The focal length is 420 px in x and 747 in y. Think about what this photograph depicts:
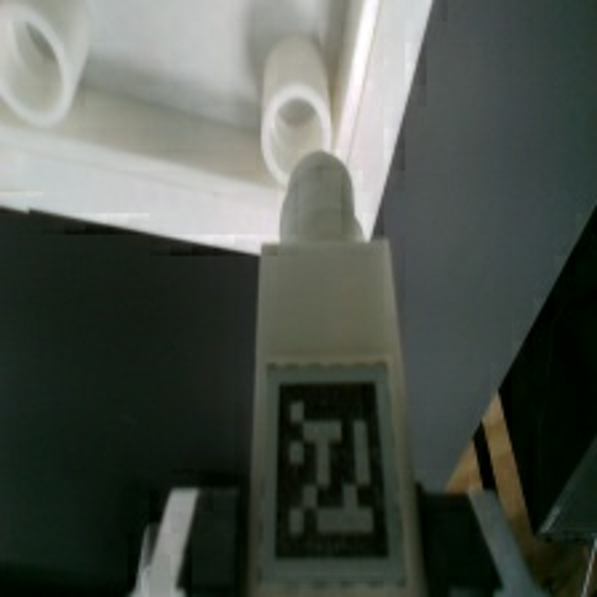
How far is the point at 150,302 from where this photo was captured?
0.894ft

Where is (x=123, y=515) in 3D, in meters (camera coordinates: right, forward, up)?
(-0.163, 0.385, -0.114)

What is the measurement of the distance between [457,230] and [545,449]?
0.947 m

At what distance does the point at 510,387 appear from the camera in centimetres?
115.0

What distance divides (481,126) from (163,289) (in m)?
0.196

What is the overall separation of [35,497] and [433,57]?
1.221 ft

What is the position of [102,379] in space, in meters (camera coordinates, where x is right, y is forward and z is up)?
(-0.143, 0.302, -0.035)

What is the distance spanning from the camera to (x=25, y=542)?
39.8 centimetres

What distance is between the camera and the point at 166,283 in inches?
10.48

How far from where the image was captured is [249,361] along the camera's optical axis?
30.3 cm

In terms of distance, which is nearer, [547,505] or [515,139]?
[515,139]

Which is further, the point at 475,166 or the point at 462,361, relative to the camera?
the point at 462,361

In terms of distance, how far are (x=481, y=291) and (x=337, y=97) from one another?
5.66 inches

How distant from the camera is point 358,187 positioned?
207mm

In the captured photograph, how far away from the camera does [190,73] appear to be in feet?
0.669

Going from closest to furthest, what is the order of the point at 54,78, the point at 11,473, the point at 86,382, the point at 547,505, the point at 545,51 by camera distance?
the point at 54,78, the point at 545,51, the point at 86,382, the point at 11,473, the point at 547,505

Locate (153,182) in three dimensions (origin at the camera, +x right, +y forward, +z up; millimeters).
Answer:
(-70, 197, 29)

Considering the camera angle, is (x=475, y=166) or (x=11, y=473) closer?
(x=475, y=166)

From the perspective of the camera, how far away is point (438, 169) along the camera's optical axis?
24.1 centimetres

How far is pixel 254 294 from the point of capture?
275 mm

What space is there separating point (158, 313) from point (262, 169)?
4.33 inches

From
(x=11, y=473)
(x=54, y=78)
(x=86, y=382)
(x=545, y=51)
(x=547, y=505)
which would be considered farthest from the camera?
(x=547, y=505)

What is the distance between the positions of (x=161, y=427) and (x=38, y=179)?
0.533ft
